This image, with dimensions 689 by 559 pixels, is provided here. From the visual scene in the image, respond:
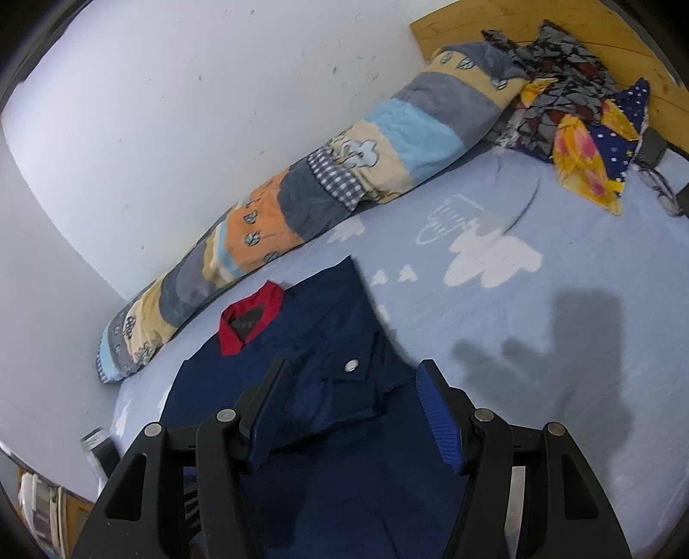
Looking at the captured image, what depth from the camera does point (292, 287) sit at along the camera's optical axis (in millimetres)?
478

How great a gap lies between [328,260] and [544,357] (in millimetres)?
389

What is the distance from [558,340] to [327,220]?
471mm

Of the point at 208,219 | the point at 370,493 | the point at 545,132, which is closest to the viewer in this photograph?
the point at 370,493

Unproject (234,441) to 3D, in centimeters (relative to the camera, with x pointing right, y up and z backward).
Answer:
(-3.4, -4.4, -6.7)

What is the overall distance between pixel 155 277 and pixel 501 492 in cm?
143.1

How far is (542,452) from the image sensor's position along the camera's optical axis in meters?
0.054

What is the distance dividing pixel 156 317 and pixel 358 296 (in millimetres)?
640

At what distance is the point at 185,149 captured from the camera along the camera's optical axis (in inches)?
31.19

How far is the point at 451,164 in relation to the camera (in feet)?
1.621

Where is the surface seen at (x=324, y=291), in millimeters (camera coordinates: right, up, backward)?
(-36, 6, -415)

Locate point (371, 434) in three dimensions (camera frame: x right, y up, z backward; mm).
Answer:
(23, -133, -231)

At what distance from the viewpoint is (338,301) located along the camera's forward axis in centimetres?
38.3

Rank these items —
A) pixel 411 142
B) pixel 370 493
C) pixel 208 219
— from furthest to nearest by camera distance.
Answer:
1. pixel 208 219
2. pixel 411 142
3. pixel 370 493

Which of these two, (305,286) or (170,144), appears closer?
(305,286)

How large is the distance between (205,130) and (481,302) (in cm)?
106.8

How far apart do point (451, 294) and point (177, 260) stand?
1201 millimetres

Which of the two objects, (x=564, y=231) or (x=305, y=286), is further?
(x=305, y=286)

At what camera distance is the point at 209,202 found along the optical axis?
952 millimetres

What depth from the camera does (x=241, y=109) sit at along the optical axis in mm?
767

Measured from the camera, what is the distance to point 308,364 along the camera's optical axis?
316 millimetres

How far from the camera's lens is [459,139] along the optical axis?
1.374 feet

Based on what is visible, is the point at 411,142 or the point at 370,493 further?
the point at 411,142
